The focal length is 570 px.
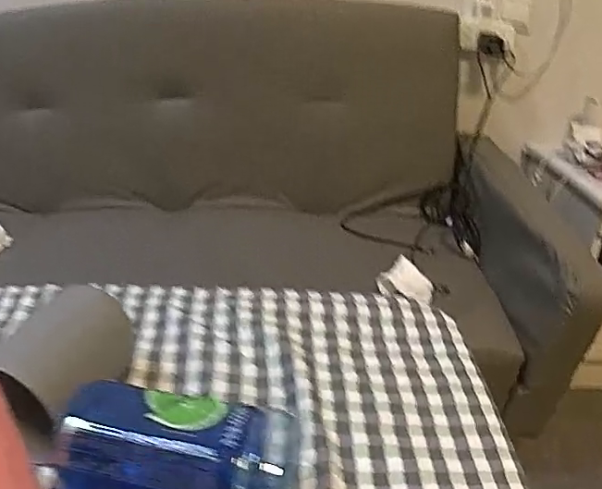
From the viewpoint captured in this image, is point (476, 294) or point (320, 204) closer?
point (476, 294)

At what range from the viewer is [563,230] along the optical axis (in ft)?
2.884

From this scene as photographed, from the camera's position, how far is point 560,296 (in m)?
0.781

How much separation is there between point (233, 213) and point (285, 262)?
0.751 ft

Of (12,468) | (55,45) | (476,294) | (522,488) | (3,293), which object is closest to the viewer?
(12,468)

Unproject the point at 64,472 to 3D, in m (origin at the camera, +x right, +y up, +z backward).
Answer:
(-0.108, -0.103, -0.229)

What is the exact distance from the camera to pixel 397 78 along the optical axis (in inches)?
44.89

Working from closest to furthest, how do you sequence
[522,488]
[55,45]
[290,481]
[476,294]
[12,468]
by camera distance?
1. [12,468]
2. [290,481]
3. [522,488]
4. [476,294]
5. [55,45]

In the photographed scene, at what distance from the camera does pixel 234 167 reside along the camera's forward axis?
45.91 inches

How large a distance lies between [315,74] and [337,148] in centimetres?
15.9

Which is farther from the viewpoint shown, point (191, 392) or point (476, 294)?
point (476, 294)

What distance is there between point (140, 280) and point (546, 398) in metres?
0.700

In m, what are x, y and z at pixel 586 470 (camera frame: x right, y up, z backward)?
(0.591, -0.409, -0.976)

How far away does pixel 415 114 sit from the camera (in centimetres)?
115.9

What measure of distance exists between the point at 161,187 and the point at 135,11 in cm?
38.1

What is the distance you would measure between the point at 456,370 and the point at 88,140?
3.172 feet

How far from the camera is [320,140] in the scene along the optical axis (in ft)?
3.818

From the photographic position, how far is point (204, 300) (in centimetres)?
45.7

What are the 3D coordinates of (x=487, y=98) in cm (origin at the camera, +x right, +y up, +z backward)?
(42.7, 34.3, -122.5)

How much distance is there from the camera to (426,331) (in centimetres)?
44.6

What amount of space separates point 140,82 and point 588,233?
3.107ft

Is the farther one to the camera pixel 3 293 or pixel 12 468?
pixel 3 293

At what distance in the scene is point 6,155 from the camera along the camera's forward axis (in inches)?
44.06
